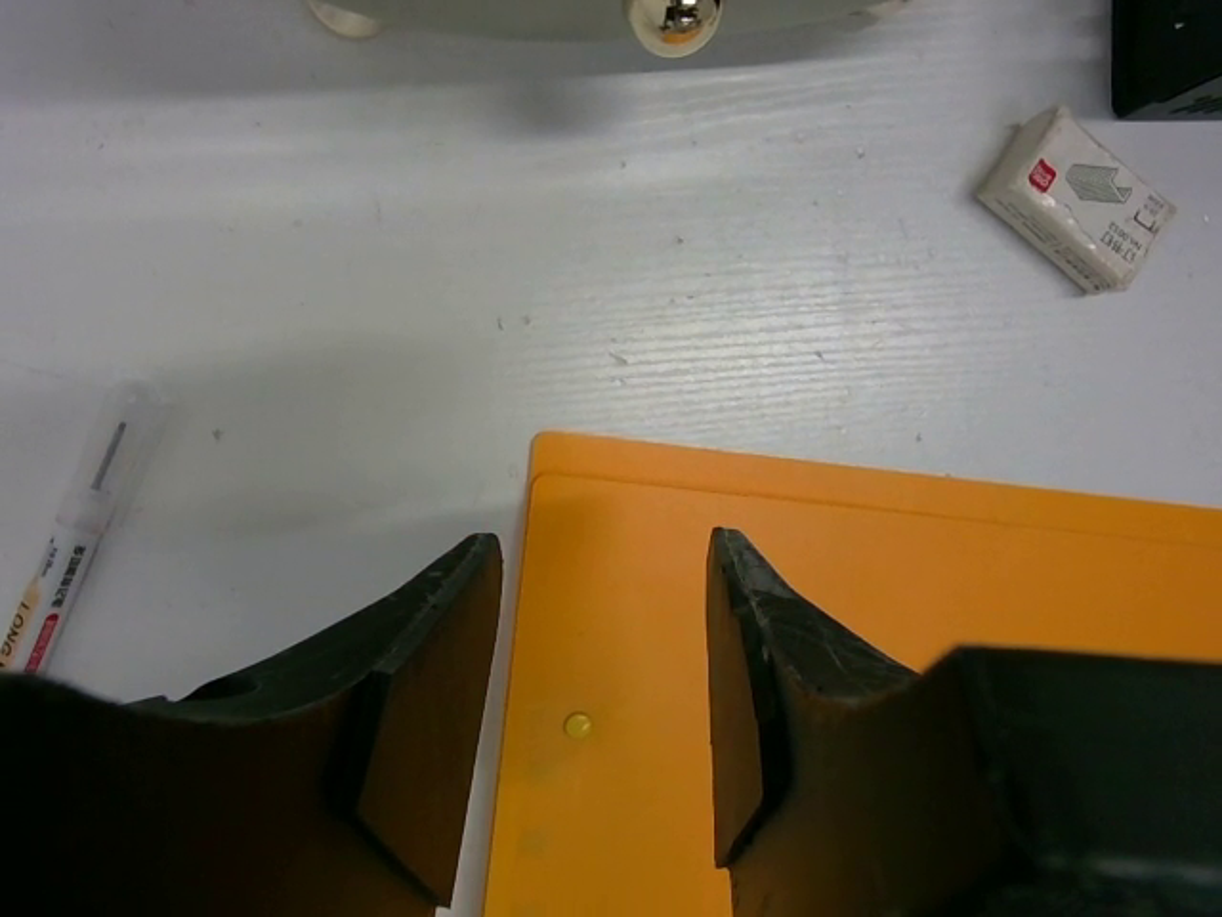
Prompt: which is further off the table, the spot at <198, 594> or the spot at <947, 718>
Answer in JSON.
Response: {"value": "spot at <947, 718>"}

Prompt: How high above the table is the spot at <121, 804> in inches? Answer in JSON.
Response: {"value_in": 7.3}

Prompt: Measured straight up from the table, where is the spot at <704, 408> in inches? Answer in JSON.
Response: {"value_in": 0.0}

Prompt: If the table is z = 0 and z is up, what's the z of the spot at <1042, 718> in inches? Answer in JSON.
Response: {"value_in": 7.7}

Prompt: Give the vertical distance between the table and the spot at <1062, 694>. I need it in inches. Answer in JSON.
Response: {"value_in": 7.6}

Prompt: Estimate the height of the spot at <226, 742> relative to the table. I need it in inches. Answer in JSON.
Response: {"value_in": 7.0}

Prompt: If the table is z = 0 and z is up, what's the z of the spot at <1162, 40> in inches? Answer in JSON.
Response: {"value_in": 0.6}

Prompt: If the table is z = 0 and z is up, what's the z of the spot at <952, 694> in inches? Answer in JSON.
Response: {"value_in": 7.5}

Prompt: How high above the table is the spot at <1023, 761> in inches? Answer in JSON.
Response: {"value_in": 7.7}

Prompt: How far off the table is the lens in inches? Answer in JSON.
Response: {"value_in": 8.9}

